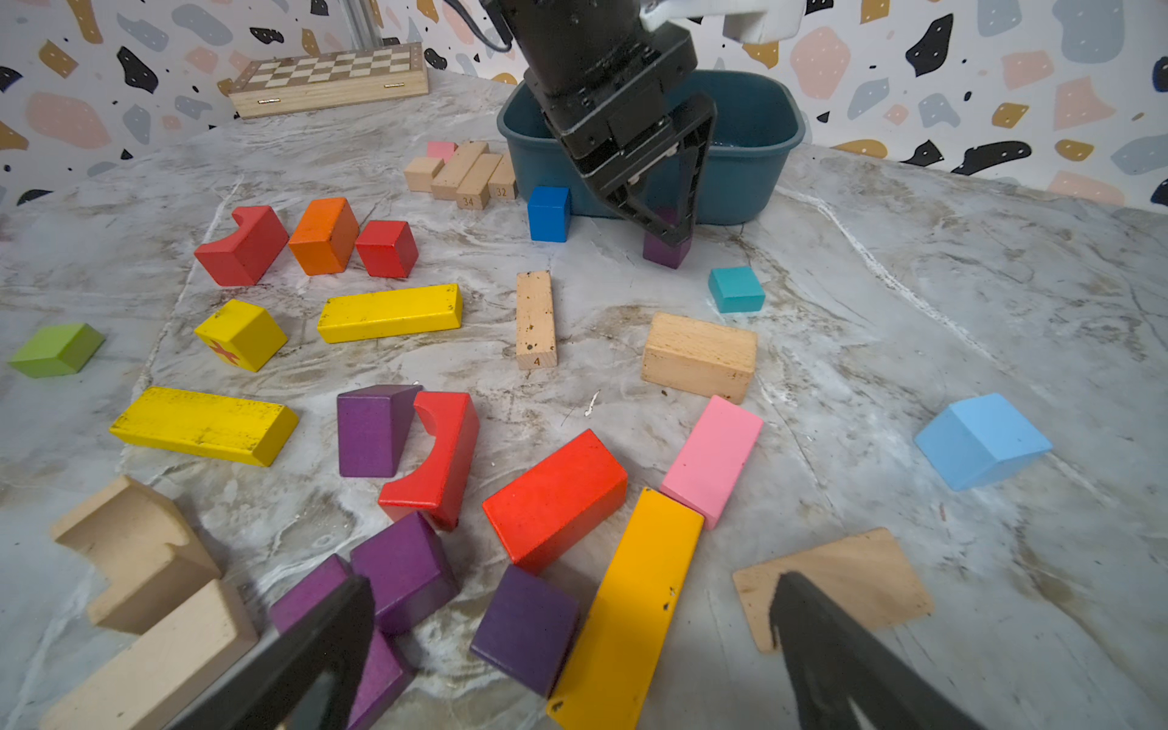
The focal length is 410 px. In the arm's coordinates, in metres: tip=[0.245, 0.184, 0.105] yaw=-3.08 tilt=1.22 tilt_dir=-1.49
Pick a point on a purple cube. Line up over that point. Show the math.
Purple cube: pixel (524, 625)
Going straight down, the gripper lands at: (587, 662)
Gap right in the image ≈ -0.023 m
Gap up in the image ≈ 0.007 m
Image right, in the arm's axes = (cos(yaw), sin(yaw)) = (cos(-3.08), sin(-3.08)) = (-0.998, -0.062)
Image up, in the arm's axes = (-sin(yaw), cos(yaw)) = (0.062, -0.998)
Move = gap right × image right + gap up × image up = -0.023 × (-0.998, -0.062) + 0.007 × (0.062, -0.998) = (0.023, -0.006) m
New position = tip + move = (0.245, 0.184) + (0.023, -0.006) = (0.268, 0.178) m
Length of the move = √(0.023² + (-0.006)²) = 0.024 m
Lined up before the move (within 0.02 m)? 0.024 ≥ 0.02, so no
